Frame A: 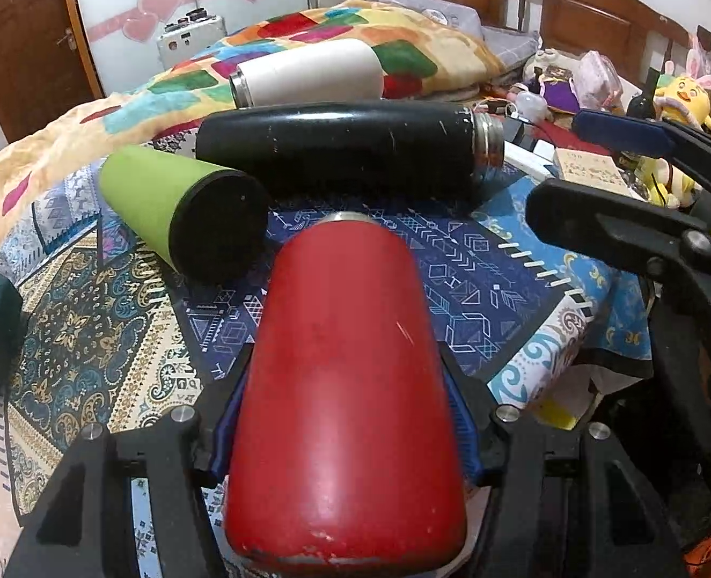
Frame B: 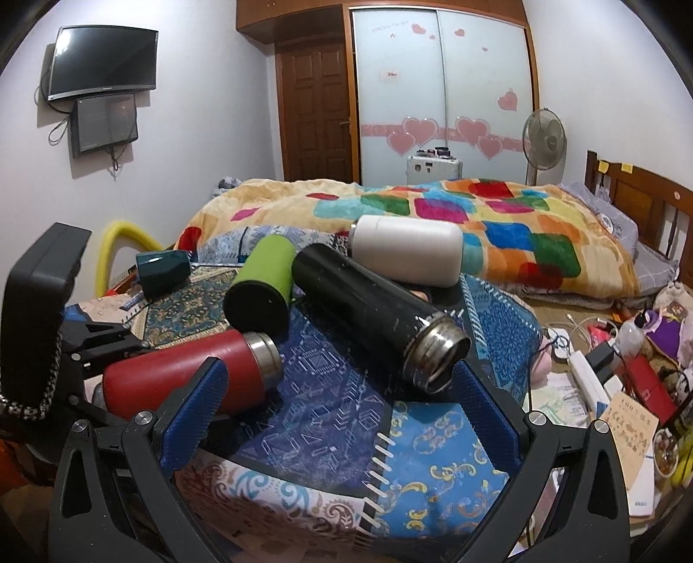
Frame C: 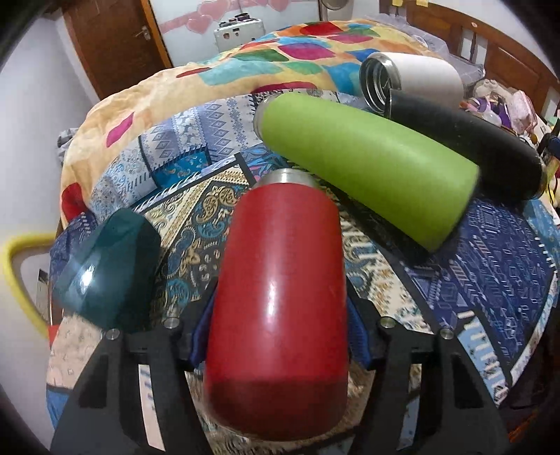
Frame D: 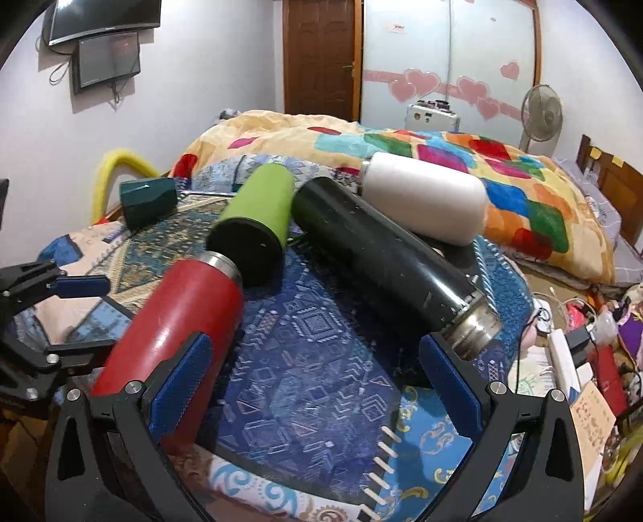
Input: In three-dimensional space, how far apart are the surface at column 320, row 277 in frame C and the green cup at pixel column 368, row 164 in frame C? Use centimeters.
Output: Close to 7.3 cm.
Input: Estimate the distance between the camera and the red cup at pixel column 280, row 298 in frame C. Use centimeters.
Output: About 7.2 cm.
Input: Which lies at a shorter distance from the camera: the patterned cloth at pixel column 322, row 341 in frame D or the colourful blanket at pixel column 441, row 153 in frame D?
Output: That would be the patterned cloth.
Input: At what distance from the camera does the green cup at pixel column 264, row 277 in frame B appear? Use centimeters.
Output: 24.5 cm or so.
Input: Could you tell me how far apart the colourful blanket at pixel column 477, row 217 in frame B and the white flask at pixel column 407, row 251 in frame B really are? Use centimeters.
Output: Straight line: 55.1 cm.
